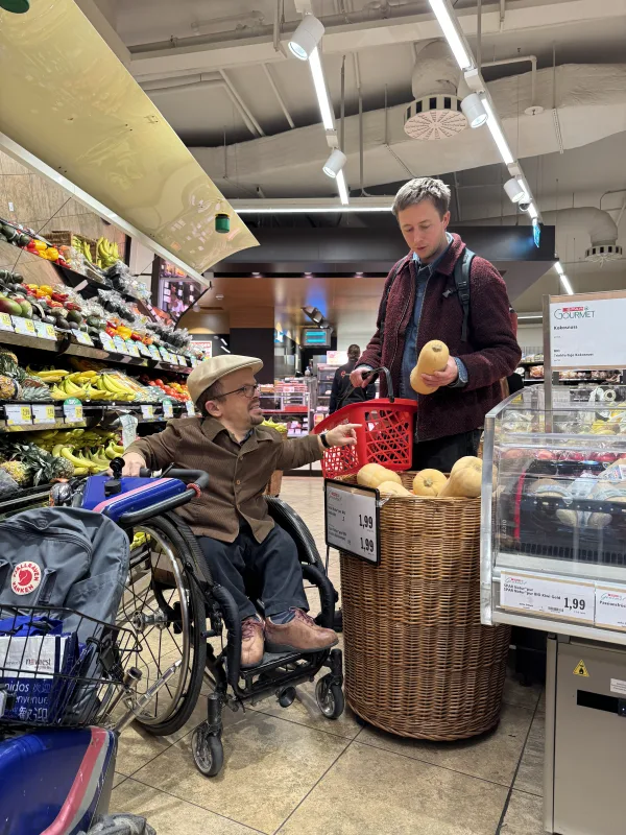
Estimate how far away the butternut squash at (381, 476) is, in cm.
191.5
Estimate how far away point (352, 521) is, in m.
1.937
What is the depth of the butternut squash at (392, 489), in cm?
183.9
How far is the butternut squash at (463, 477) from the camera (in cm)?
179.7
